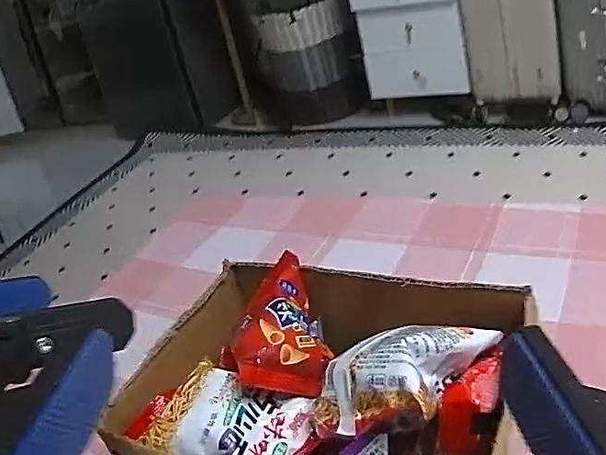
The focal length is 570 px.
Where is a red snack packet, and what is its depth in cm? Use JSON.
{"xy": [278, 353], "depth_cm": 28.9}
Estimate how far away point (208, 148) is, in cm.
218.6
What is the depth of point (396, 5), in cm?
179.7
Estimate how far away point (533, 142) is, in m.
1.66
